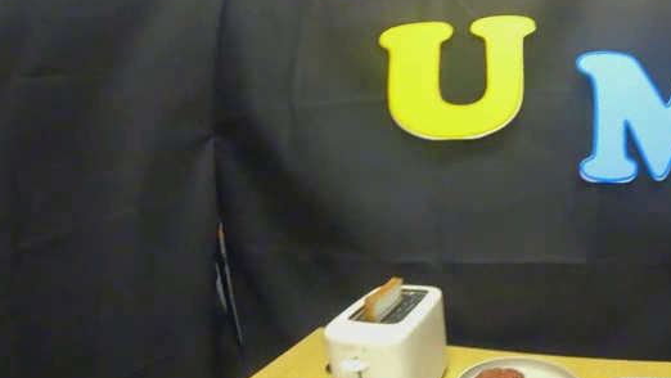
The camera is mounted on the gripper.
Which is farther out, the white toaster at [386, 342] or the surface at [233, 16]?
The surface at [233, 16] is further.

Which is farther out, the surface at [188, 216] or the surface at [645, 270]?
The surface at [188, 216] is further.

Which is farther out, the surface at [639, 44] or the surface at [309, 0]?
The surface at [309, 0] is further.

